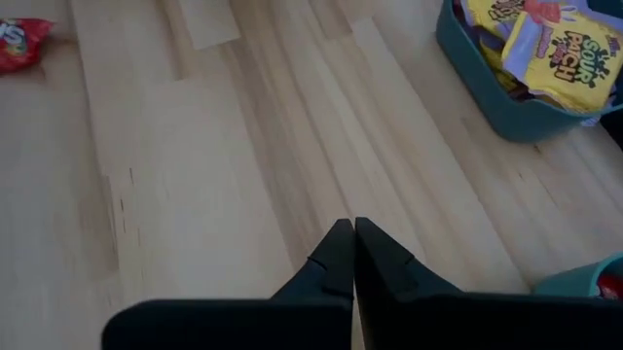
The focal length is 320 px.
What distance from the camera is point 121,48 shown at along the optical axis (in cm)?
27.4

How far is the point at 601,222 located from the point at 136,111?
364 millimetres

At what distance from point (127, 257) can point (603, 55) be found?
1.153 feet

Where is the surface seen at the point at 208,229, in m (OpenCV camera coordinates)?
(-0.074, 0.037, 0.222)

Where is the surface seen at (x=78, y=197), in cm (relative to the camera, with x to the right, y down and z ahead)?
(-17.1, 1.5, 22.7)

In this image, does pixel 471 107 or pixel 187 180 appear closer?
pixel 187 180

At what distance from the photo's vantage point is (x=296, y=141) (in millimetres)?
246

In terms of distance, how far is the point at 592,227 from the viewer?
8.99 inches

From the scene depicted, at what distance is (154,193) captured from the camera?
0.230m

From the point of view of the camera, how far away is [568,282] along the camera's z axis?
0.588 ft

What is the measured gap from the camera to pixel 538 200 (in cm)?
23.4

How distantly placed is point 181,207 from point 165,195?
15mm

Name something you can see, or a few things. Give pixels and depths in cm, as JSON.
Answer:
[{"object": "teal bin", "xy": [496, 101], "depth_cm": 23.5}]

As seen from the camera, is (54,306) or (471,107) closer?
(54,306)

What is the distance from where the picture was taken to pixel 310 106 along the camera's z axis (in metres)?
0.257

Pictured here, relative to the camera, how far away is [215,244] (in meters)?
0.218

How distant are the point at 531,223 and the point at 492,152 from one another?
0.195ft

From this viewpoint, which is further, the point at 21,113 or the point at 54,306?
the point at 21,113
